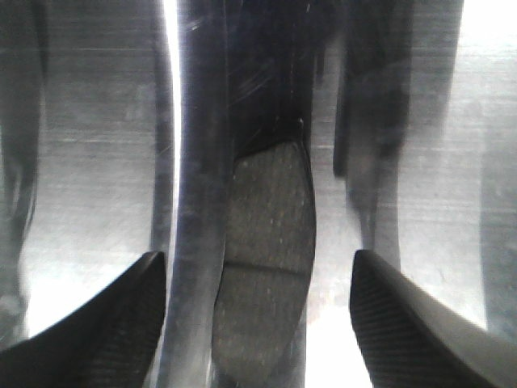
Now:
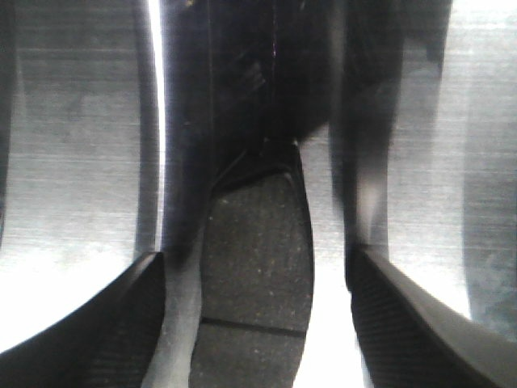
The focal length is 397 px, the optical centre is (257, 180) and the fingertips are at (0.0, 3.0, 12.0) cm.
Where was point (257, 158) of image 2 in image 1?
[270, 133]
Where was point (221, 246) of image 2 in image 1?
[242, 200]
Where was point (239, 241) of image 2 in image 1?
[256, 196]
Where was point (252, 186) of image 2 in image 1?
[266, 151]
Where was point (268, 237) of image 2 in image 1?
[279, 193]
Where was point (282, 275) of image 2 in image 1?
[289, 225]
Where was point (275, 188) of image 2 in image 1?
[285, 153]
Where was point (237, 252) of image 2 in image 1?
[254, 206]
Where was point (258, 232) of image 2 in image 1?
[270, 189]
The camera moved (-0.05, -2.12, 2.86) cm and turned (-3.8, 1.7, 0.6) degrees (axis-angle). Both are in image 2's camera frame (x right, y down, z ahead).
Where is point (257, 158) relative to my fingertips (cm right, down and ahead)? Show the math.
Match in image 1: (270, 133)
Lens distortion: small
With the camera's turn undone = (270, 133) rotated by (3.8, -1.7, -0.6) degrees = (258, 106)
Disparity in y = 106 − 158 = -52 px
Pixels from centre = 106 − 180 = -74 px
Depth = (focal length × move down − pixels from centre × move ahead) ÷ disparity = (397 × (-2.12) − (-74) × 2.86) ÷ (-52) = (-841.64 − (-211.64)) ÷ (-52) = -630 ÷ (-52) = 12.1 cm
Right of the camera = (x − centre x) × depth ÷ focal length = (257 − 257) × 12.1 ÷ 397 = 0.0 cm
Down from the camera = (y − centre y) × depth ÷ focal length = (158 − 180) × 12.1 ÷ 397 = -0.7 cm
Offset = (right, down, depth) − fingertips = (0.0, -0.7, 12.1) − (0.0, 3.0, 12.0) = (0.0, -3.7, 0.1) cm
Between the fingers? no
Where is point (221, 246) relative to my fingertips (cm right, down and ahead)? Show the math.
Match in image 1: (242, 200)
Lens distortion: small
With the camera's turn undone = (242, 200) rotated by (3.8, -1.7, -0.6) degrees = (230, 174)
Disparity in y = 174 − 246 = -72 px
Pixels from centre = 174 − 180 = -6 px
Depth = (focal length × move down − pixels from centre × move ahead) ÷ disparity = (397 × (-2.12) − (-6) × 2.86) ÷ (-72) = (-841.64 − (-17.16)) ÷ (-72) = -824.48 ÷ (-72) = 11.5 cm
Right of the camera = (x − centre x) × depth ÷ focal length = (221 − 257) × 11.5 ÷ 397 = -1.0 cm
Down from the camera = (y − centre y) × depth ÷ focal length = (246 − 180) × 11.5 ÷ 397 = 1.9 cm
Offset = (right, down, depth) − fingertips = (-1.0, 1.9, 11.5) − (0.0, 3.0, 12.0) = (-1.0, -1.1, -0.5) cm
Between the fingers? maybe
